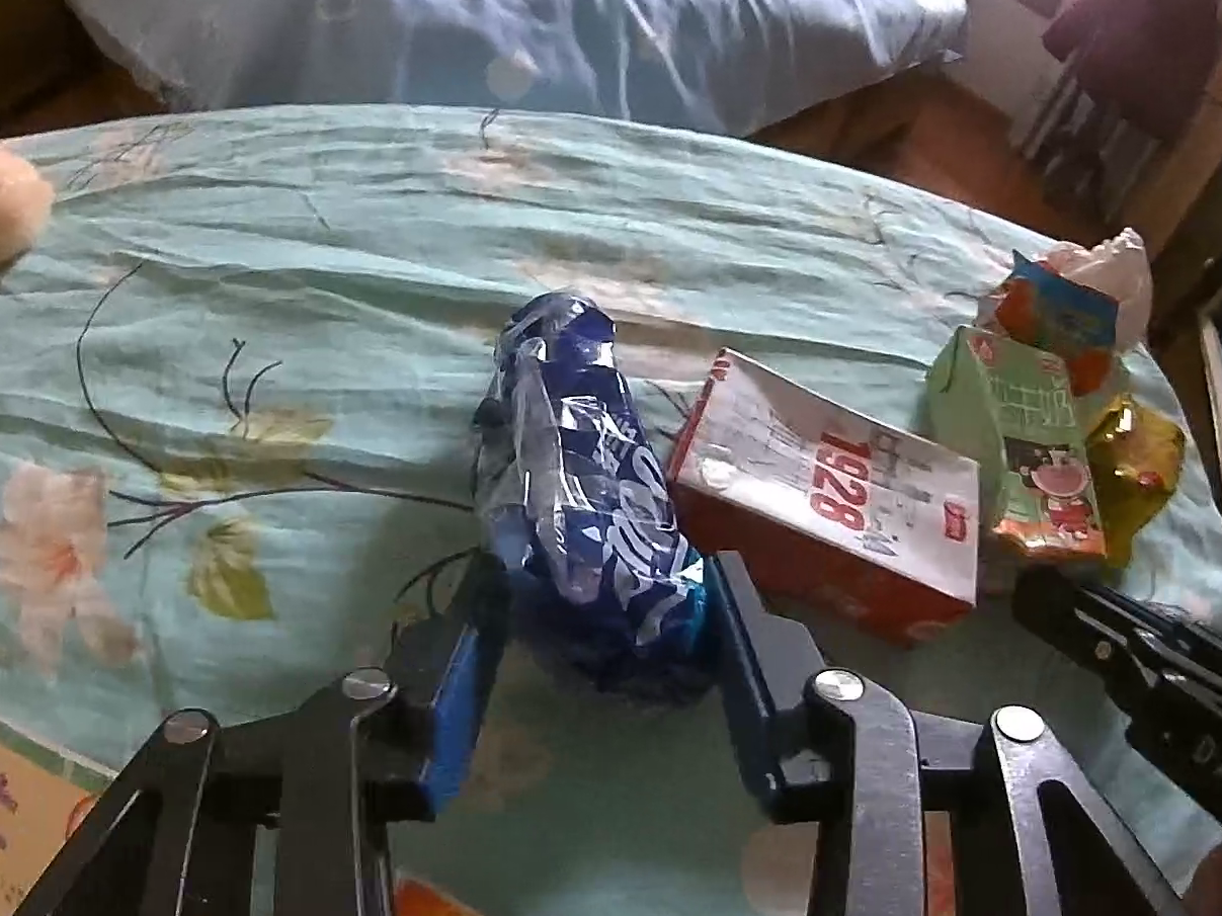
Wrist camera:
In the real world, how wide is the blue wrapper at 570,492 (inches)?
Around 1.4 inches.
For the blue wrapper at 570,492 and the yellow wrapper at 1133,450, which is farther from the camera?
The yellow wrapper.
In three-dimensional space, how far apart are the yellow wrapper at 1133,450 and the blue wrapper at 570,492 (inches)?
Around 7.9 inches.
